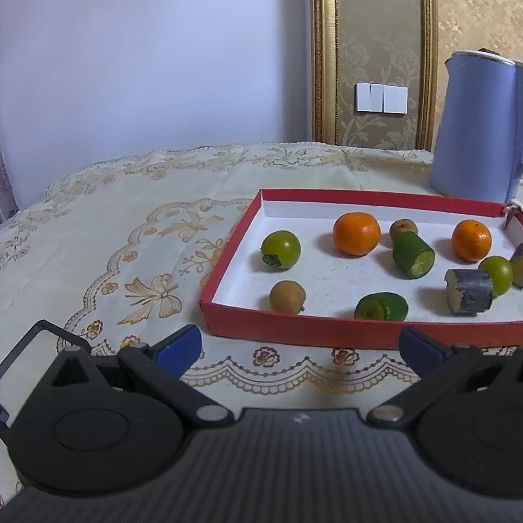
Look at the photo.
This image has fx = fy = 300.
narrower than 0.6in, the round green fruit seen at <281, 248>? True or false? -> False.
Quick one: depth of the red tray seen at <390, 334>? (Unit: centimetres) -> 18.1
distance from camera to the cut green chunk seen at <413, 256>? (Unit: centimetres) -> 24.2
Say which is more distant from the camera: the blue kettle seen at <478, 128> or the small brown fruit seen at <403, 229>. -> blue kettle
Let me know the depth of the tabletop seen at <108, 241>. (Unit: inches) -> 12.6
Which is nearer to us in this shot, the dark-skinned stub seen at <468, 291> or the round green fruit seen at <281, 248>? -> dark-skinned stub
